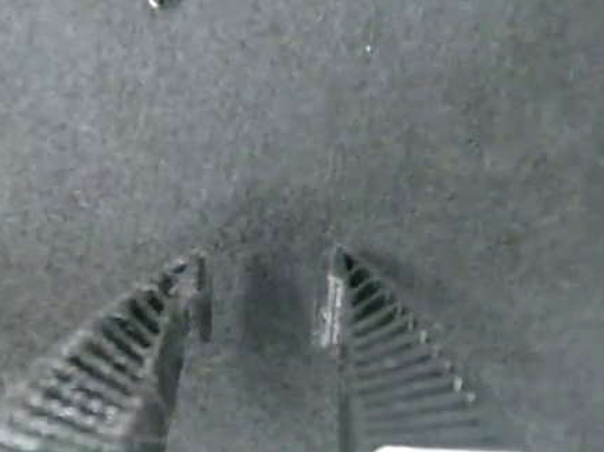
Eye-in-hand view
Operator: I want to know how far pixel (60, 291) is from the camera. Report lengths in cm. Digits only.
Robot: 13.8
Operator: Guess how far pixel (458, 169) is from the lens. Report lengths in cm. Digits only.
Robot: 13.4
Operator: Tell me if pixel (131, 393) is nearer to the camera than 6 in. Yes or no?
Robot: yes
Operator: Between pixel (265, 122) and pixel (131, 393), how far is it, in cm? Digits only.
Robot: 6.5
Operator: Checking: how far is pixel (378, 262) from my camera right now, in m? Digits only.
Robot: 0.137
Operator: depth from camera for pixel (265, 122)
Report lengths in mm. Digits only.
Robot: 131
